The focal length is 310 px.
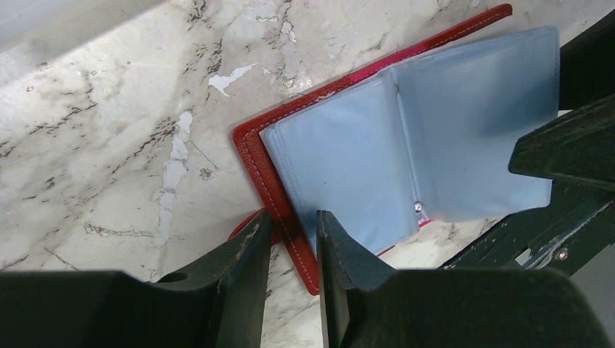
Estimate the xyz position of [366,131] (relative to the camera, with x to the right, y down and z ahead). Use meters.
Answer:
(0.027, -0.022, 0.149)

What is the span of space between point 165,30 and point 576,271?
0.39 metres

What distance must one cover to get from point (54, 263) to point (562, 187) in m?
0.33

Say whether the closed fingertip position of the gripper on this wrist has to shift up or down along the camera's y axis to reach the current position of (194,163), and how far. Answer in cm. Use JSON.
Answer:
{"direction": "up", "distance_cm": 2.5}

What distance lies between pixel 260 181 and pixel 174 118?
0.04 meters

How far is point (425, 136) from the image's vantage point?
0.518ft

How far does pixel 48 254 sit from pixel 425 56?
18.1cm

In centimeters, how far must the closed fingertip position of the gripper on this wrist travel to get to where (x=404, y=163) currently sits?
6.4

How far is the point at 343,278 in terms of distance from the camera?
0.232 ft

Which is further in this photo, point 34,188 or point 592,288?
point 592,288

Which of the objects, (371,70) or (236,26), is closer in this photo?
(236,26)

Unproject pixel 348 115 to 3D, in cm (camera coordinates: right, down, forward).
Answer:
(1.7, -2.8, 14.4)

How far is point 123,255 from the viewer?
0.13m

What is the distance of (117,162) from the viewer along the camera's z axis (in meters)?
0.12

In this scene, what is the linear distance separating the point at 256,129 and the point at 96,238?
0.08m

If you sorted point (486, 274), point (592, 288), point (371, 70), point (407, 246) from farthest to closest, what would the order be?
point (592, 288) > point (407, 246) > point (371, 70) > point (486, 274)

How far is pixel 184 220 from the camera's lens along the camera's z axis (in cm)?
13.8

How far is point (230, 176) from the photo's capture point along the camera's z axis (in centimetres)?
13.9

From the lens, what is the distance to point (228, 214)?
145mm

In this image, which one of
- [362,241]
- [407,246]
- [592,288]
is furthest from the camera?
[592,288]

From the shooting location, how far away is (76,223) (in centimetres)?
12.1

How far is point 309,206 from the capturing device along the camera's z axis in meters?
0.15

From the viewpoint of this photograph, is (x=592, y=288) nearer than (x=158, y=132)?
No

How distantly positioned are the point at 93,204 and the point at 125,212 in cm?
1.1

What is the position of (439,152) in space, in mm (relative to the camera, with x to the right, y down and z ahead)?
(66, -13, 160)

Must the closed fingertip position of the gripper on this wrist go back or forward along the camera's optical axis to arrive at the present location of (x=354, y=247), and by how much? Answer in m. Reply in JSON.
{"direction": "back", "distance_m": 0.052}

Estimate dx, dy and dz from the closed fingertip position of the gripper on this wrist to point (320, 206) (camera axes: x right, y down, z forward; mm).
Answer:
(12, -5, 6)
